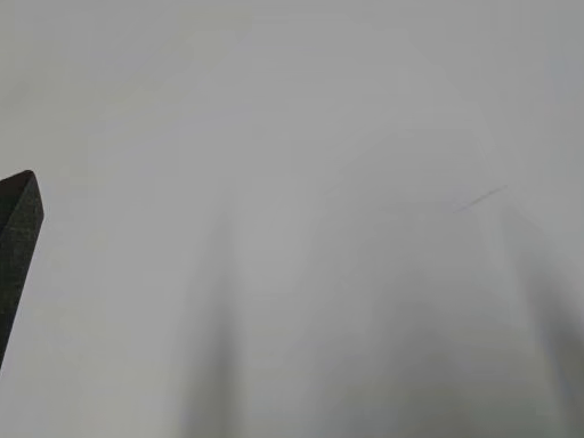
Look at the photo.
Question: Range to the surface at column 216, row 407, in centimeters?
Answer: 21.7

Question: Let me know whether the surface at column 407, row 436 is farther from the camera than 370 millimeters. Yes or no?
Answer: no

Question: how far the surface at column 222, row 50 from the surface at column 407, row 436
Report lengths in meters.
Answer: 0.235

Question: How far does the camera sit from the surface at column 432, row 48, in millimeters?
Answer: 344

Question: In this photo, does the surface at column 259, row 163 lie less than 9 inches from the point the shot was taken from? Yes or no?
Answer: no

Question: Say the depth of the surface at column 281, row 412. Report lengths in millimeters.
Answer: 214

